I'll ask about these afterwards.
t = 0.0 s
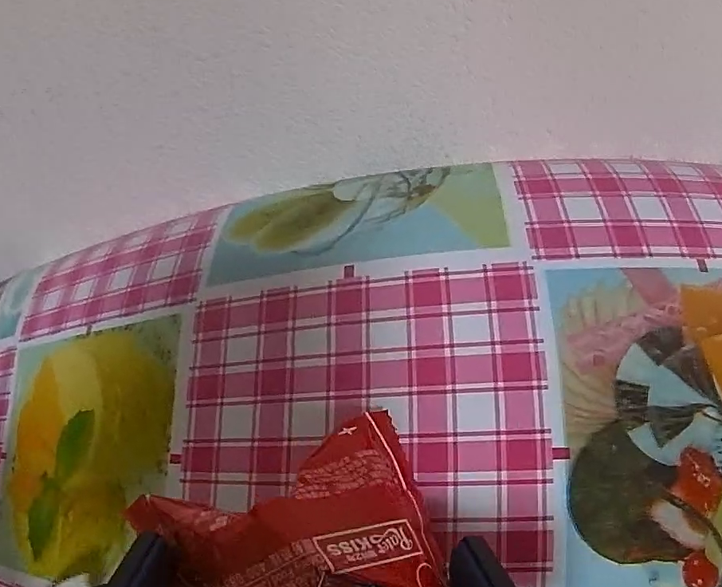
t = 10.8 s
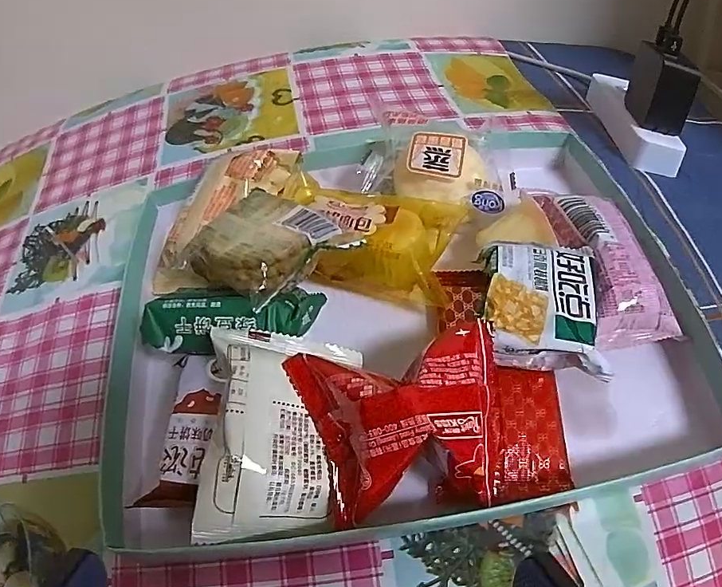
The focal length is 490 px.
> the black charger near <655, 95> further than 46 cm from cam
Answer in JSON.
{"result": false}
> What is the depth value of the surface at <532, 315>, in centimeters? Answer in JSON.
{"result_cm": 20.0}
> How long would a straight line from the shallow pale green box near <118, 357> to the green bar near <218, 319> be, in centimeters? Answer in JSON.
{"result_cm": 6.2}
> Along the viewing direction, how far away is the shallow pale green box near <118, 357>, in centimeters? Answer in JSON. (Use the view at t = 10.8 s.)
{"result_cm": 22.1}
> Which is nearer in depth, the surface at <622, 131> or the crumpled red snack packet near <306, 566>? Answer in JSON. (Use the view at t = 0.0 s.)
{"result": "crumpled red snack packet near <306, 566>"}
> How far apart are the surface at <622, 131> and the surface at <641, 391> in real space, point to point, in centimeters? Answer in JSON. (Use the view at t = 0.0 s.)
{"result_cm": 9.9}
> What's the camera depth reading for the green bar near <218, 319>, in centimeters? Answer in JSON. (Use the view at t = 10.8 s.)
{"result_cm": 20.9}
